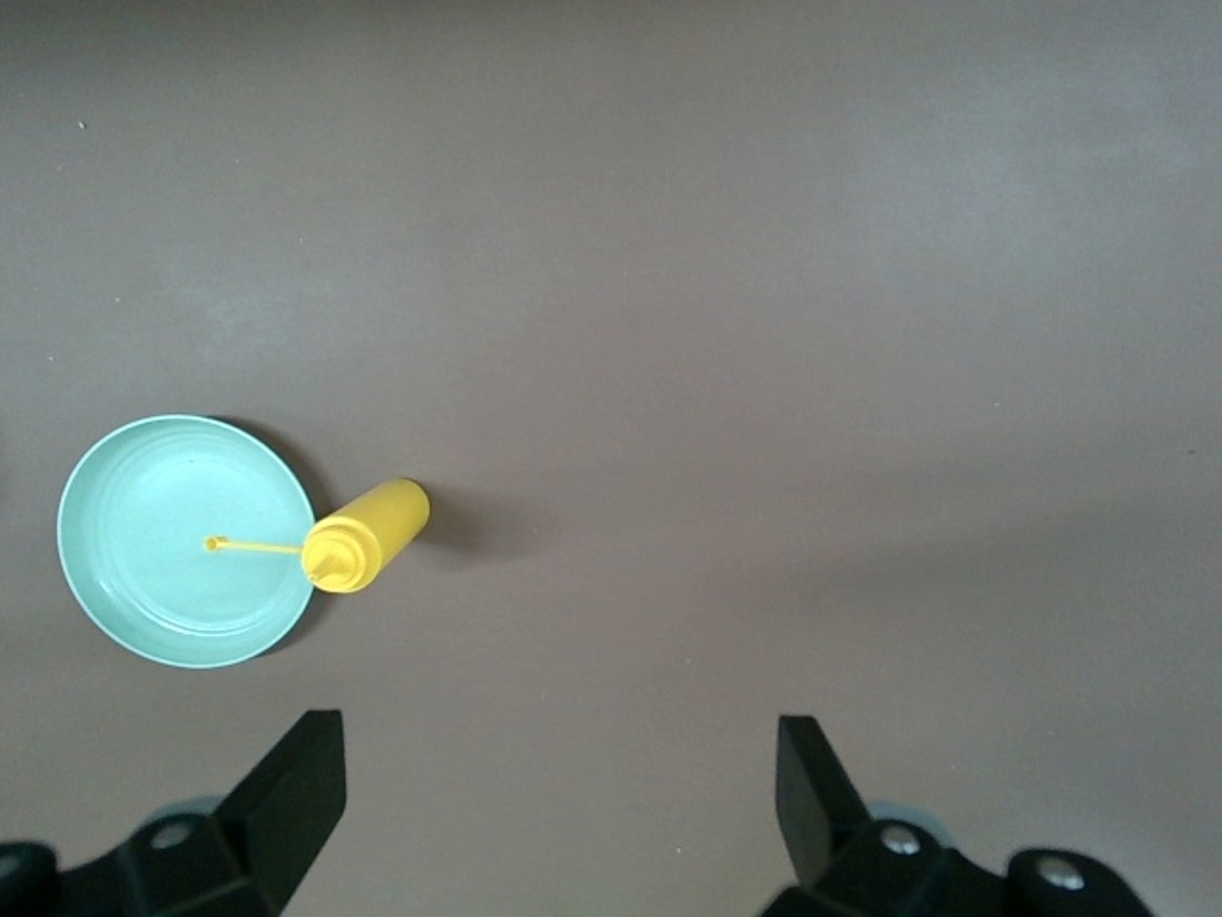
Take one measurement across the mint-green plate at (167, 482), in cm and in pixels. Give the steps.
Physical size ≈ 19.5 cm
Edges: (181, 665), (188, 417)
Apparent size = √((188 − 181)² + (665 − 417)²) = 248 px
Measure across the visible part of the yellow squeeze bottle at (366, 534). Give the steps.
Physical size ≈ 4.3 cm
Edges: (340, 508), (391, 559)
Apparent size = √((391 − 340)² + (559 − 508)²) = 72 px
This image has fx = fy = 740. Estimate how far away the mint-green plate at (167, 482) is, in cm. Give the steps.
Distance from the camera = focal length × physical size ÷ apparent size = 740 × 19.5 ÷ 248 = 58.2 cm
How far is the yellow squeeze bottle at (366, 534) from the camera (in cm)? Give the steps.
Distance from the camera = focal length × physical size ÷ apparent size = 740 × 4.3 ÷ 72 = 44.2 cm
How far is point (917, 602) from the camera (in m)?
0.587
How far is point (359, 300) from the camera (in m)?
0.553
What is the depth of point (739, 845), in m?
0.620
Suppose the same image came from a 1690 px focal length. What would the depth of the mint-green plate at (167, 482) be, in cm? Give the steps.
Distance from the camera = focal length × physical size ÷ apparent size = 1690 × 19.5 ÷ 248 = 132.9 cm
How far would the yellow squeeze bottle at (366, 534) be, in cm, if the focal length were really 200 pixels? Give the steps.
Distance from the camera = focal length × physical size ÷ apparent size = 200 × 4.3 ÷ 72 = 11.9 cm
